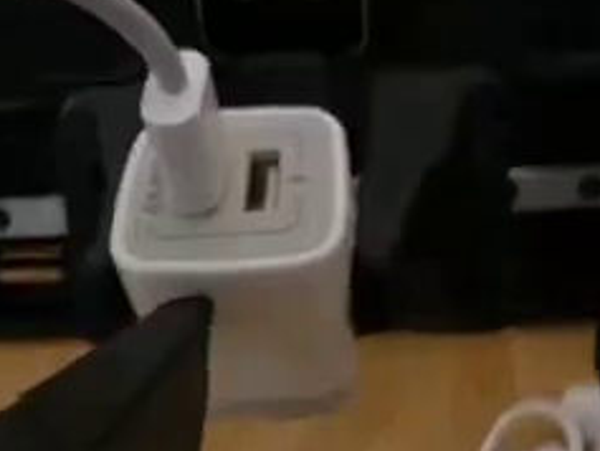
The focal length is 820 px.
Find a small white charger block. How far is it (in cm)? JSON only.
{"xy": [259, 254], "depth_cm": 10.9}
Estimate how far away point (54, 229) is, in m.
0.200
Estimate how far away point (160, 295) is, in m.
0.113
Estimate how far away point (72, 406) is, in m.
0.072
